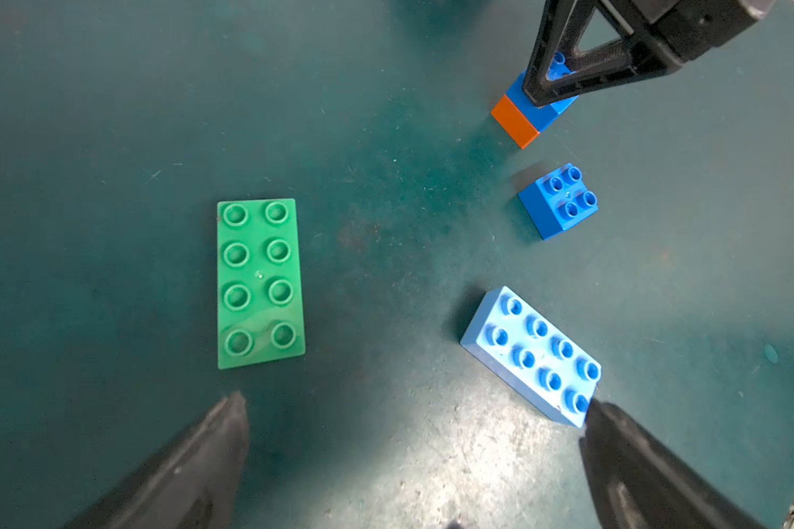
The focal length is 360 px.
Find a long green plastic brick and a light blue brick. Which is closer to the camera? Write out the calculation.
Long green plastic brick: at (259, 308), depth ~ 14.4 cm
Light blue brick: at (511, 339), depth ~ 16.7 cm
Depths: 14.4 < 16.7
Answer: long green plastic brick
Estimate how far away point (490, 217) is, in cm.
20.7
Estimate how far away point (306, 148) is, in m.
0.187
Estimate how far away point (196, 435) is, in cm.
7.7
